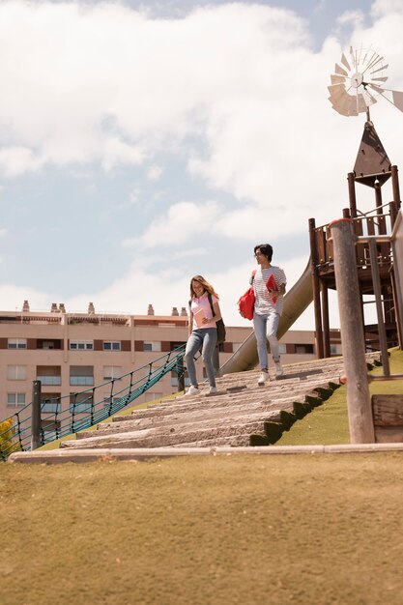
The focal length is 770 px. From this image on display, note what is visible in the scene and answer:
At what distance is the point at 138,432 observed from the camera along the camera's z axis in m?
9.35

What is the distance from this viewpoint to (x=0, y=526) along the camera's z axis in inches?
203

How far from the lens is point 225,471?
18.4 feet

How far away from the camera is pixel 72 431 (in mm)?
16875

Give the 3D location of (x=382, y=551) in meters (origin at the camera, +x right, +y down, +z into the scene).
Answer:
(0.98, 1.35, 4.21)

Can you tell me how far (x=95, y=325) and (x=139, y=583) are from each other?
237 feet

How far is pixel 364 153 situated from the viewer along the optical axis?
73.0 feet

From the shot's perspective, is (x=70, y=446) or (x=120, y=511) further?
(x=70, y=446)

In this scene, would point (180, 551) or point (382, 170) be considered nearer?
point (180, 551)

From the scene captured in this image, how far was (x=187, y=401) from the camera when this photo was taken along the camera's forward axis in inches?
470

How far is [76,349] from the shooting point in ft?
244

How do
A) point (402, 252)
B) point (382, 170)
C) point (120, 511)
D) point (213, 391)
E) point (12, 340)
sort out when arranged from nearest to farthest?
1. point (120, 511)
2. point (402, 252)
3. point (213, 391)
4. point (382, 170)
5. point (12, 340)

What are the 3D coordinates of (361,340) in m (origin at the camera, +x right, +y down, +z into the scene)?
(1.38, 0.33, 6.64)

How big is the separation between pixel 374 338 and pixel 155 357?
169ft

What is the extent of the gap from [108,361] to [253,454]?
69.2 metres

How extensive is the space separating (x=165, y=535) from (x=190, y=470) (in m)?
1.18

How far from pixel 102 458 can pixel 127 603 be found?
2.72 metres

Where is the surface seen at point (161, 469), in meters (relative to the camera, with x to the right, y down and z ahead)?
(-0.30, 1.27, 5.90)

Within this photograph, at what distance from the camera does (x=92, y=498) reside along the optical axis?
542 centimetres

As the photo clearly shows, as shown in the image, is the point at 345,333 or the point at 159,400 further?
the point at 159,400

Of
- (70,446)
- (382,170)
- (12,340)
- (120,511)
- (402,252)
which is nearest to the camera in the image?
(120,511)

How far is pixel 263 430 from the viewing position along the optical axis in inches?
317

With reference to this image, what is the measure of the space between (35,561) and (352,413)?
2.99 metres
